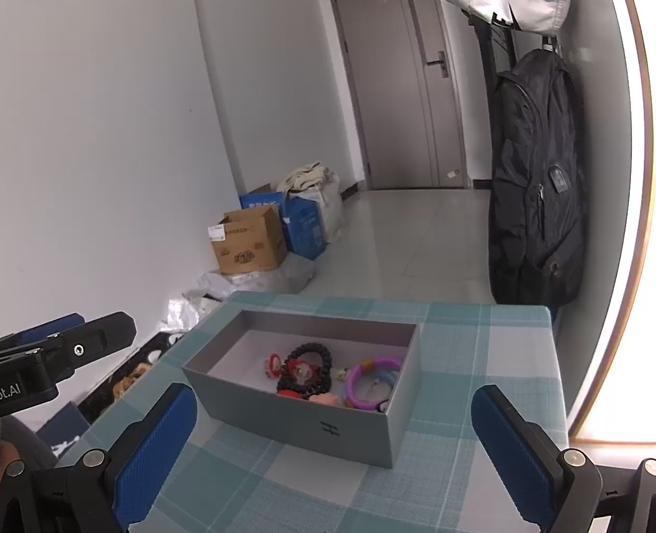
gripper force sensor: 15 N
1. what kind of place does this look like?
it looks like an indoor room or hallway with white walls, a shiny floor and a closed door at the back.
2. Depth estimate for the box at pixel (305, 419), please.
8.1 inches
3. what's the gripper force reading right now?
it's 15 N
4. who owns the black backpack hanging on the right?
i can't tell who owns it from a photo.
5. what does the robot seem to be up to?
probably handling bracelets and hair ties
